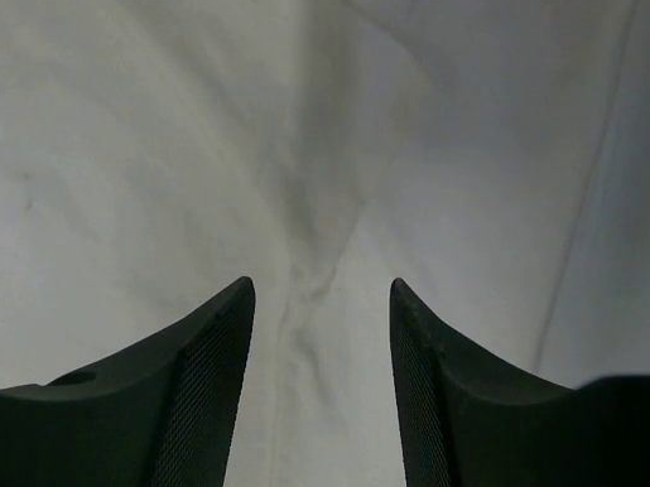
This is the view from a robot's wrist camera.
Depth to the spot at pixel 189,290, please. In inches, please. The spot at pixel 189,290 sits about 9.6 in away.
does the spot at pixel 192,396 sit further than 1.9 in away from the lens
Yes or no? Yes.
Let me know the depth of the spot at pixel 213,182. In inches, please. Estimated at 8.4 in.
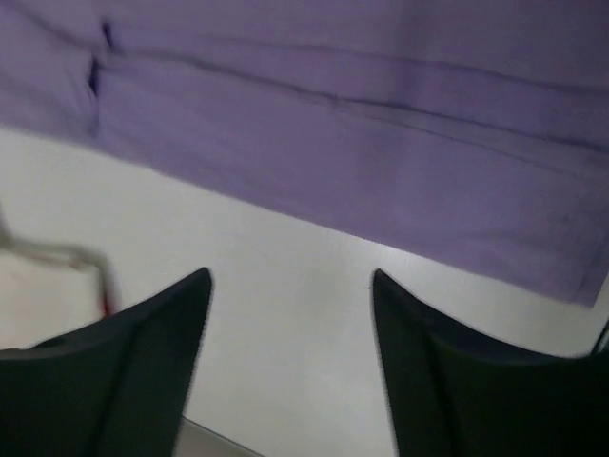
Depth to the spot at pixel 232,409, please. In inches, please. The spot at pixel 232,409 sits about 19.0 in away.
does the spot at pixel 54,132 sit further than 10 in away from the lens
Yes or no? Yes.
Let me know the depth of the spot at pixel 587,326. In inches, please. Estimated at 10.5 in.
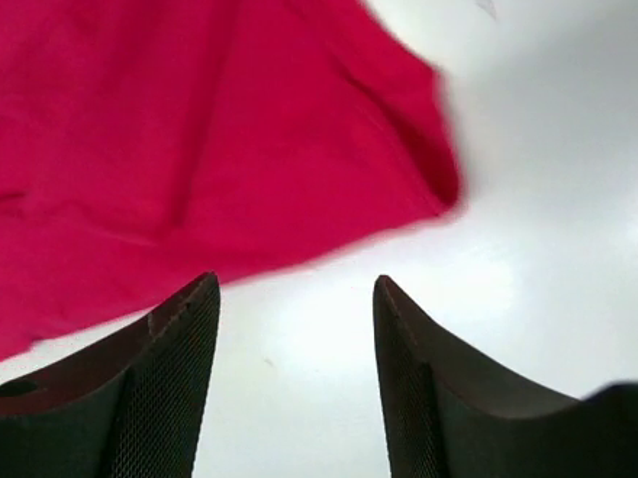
Depth to the spot at pixel 168,288, please. In inches, please. The spot at pixel 168,288 sits about 13.3 in away.
does the spot at pixel 290,358 sit further than 8.3 in away from the lens
Yes or no? Yes.
Let me know the depth of the spot at pixel 341,71. In inches, please. Estimated at 10.3 in.
